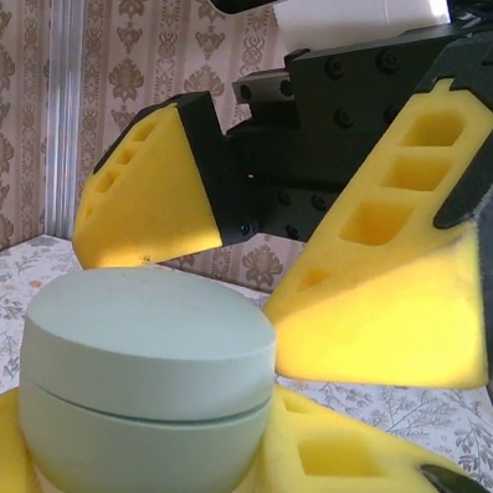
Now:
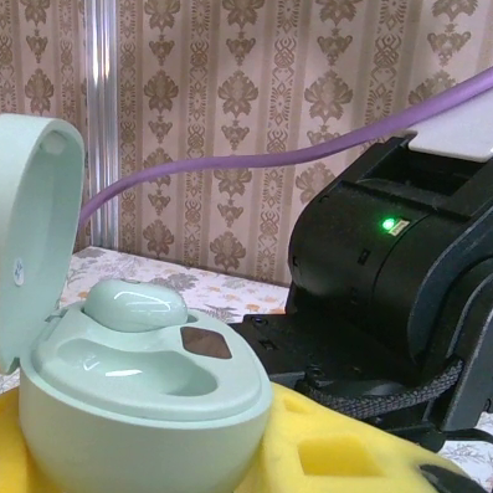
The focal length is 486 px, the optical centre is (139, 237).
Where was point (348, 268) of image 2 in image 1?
moved
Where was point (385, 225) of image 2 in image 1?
hidden
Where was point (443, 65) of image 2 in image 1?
hidden
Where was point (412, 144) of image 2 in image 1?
moved
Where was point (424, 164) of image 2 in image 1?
moved
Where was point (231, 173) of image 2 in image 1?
hidden
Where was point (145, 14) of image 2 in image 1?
out of view
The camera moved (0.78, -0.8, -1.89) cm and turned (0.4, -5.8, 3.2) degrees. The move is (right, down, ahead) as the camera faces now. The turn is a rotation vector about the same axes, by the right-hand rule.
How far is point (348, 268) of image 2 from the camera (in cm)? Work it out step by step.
Match in image 1: it moved, so can't triangulate
Depth: about 17.8 cm
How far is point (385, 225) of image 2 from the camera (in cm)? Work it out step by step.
Match in image 1: hidden, so can't triangulate
Depth: about 17.0 cm
